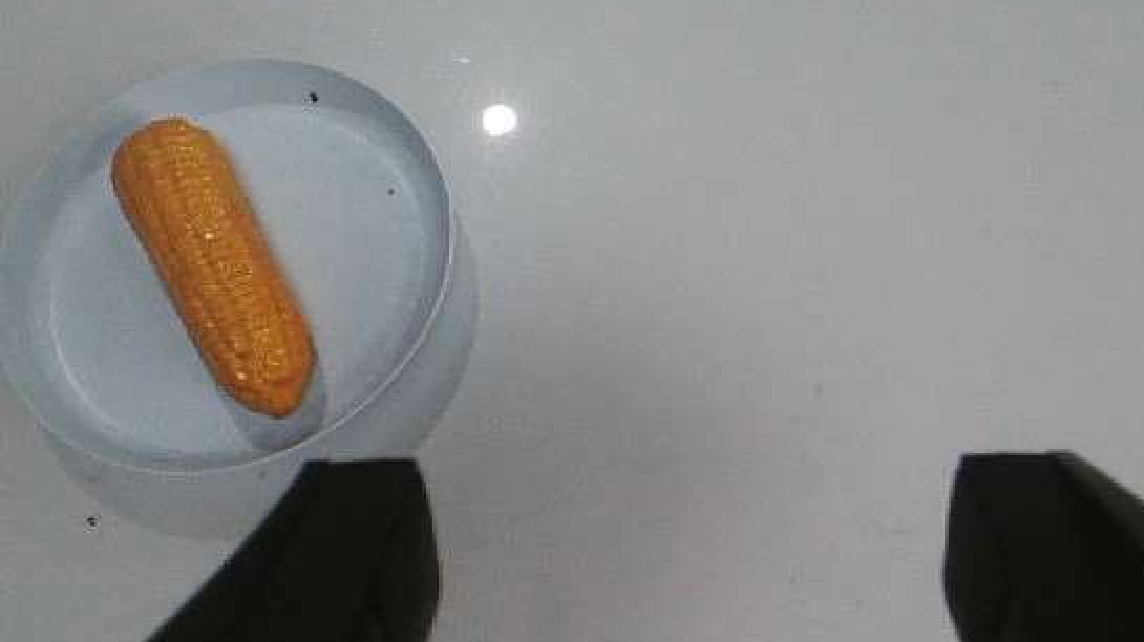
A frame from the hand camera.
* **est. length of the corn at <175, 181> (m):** 0.130
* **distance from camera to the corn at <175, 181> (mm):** 408
